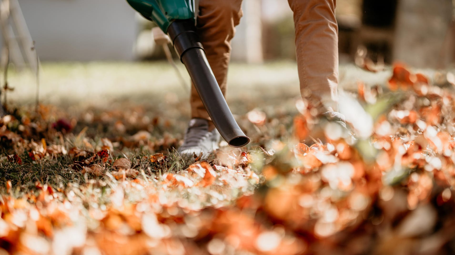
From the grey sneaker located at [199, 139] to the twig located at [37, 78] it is 0.7 m.
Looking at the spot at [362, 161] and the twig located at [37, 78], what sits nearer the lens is the spot at [362, 161].
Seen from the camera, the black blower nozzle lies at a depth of 1.5 m.
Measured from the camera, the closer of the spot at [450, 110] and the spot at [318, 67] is the spot at [318, 67].
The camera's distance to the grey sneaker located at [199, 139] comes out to 1.6 m.
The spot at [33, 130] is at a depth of 1.8 m.
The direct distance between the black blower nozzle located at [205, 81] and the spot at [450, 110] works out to 0.9 m.
